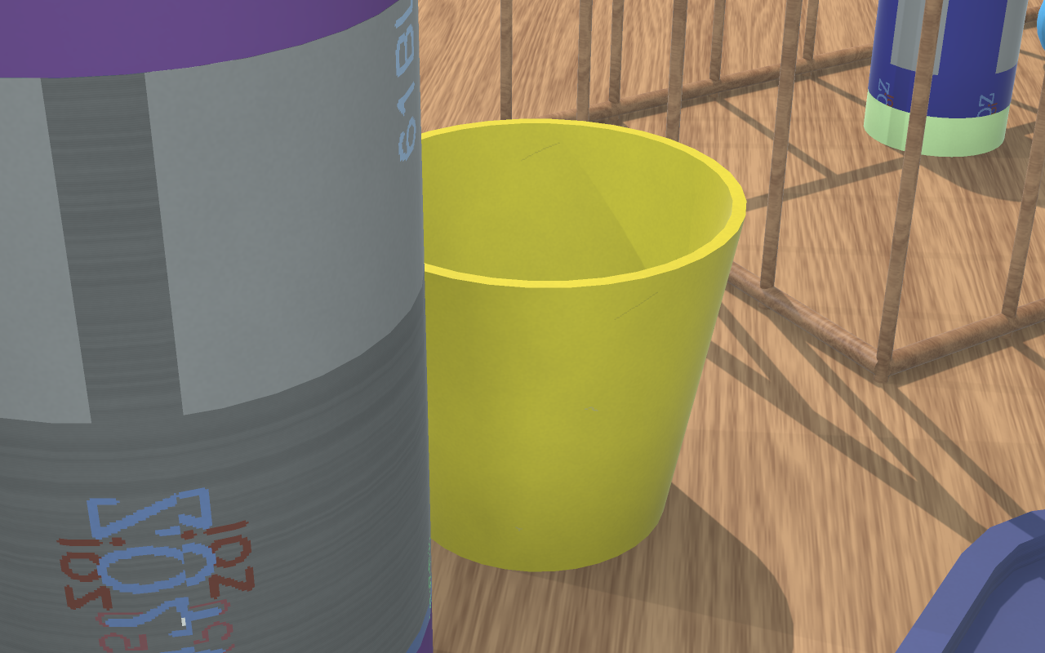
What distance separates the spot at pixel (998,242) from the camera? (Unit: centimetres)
Its depth is about 50.5 cm.

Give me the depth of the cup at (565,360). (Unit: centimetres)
Maybe 31.4 cm.

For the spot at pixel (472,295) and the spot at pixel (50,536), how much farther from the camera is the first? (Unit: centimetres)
Around 8.8 cm, I think.

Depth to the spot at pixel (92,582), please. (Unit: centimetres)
Estimated at 22.2 cm.

